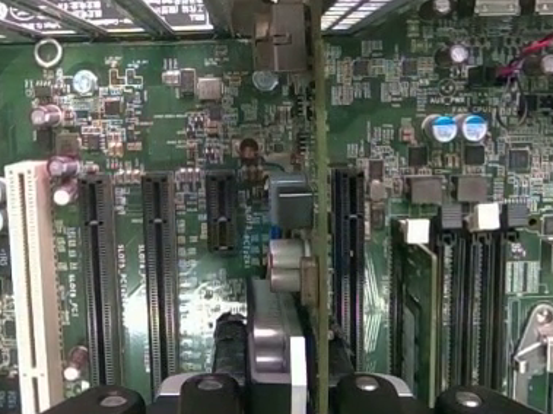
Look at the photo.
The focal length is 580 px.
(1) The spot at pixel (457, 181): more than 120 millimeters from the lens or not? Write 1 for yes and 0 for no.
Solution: 1
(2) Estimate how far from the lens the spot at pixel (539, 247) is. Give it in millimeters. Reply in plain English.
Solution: The distance from the camera to the spot at pixel (539, 247) is 199 millimeters.
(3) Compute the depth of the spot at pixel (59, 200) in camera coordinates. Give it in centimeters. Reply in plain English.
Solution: In camera coordinates, the spot at pixel (59, 200) has a depth of 17.7 centimeters.
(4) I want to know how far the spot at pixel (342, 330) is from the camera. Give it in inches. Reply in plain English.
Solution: The distance between the lens and the spot at pixel (342, 330) is 7.6 inches.
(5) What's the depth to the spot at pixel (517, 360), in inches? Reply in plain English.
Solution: From the lens, the spot at pixel (517, 360) is about 8.0 inches away.
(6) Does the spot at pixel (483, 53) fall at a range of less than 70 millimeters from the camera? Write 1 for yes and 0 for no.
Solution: 0
